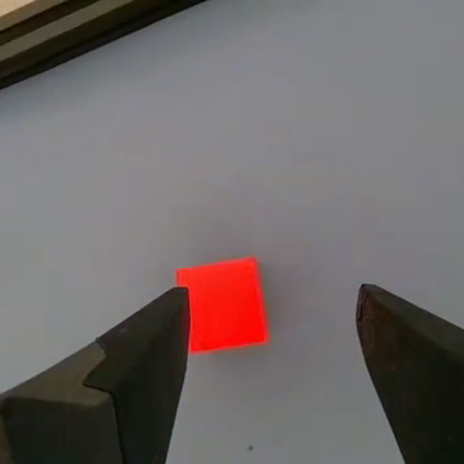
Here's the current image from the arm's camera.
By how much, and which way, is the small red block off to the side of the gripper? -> Left by 1.3 cm.
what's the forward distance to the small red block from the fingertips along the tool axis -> 3.5 cm.
